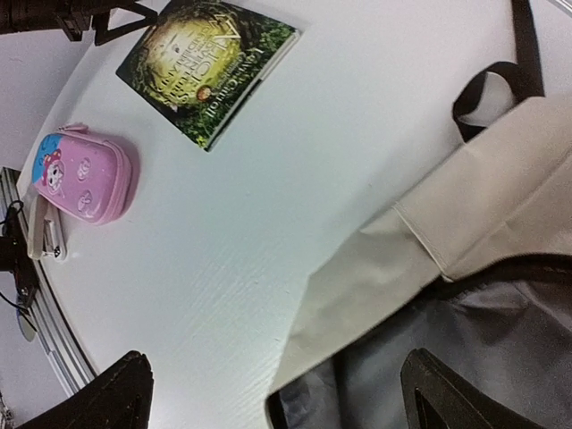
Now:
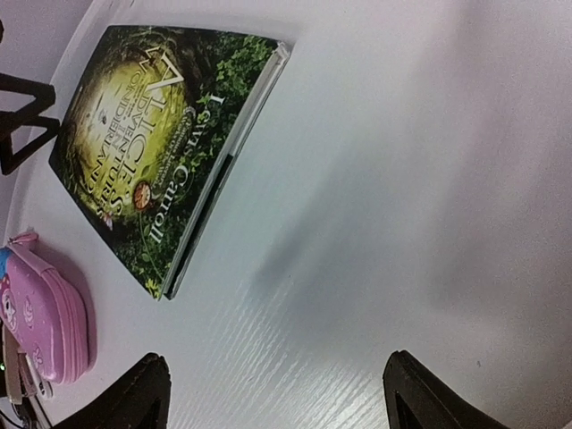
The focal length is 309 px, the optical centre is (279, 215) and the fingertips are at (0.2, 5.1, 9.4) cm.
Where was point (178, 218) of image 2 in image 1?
[227, 104]
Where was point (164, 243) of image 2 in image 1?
[215, 117]
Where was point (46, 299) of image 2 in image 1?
[108, 155]
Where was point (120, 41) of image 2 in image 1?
[193, 3]
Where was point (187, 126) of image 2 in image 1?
[239, 61]
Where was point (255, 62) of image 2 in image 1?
[282, 36]
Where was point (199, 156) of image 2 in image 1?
[245, 76]
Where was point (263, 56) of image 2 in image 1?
[287, 35]
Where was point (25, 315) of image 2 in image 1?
[80, 171]
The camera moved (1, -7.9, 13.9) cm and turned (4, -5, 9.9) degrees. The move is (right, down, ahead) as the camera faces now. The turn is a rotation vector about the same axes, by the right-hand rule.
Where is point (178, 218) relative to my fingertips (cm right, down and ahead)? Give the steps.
Same point in image 1: (227, 104)
Lens distortion: too large to triangulate
Depth by eye: about 15.1 cm
Right of the camera: about -5.2 cm
Down from the camera: about 0.2 cm
From the fingertips = (right, down, depth) - fingertips = (-5.2, 0.2, 15.1) - (0.2, 5.1, 9.4) = (-5.4, -4.9, 5.7) cm
Would closing now pinch that exact spot? no
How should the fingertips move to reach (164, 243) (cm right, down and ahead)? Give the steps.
Same point in image 1: (215, 117)
Lens distortion: too large to triangulate
Depth by eye: about 15.4 cm
Right of the camera: about -6.1 cm
Down from the camera: about 1.5 cm
From the fingertips = (right, down, depth) - fingertips = (-6.1, 1.5, 15.4) - (0.2, 5.1, 9.4) = (-6.3, -3.6, 6.0) cm
Would closing now pinch that exact spot? no
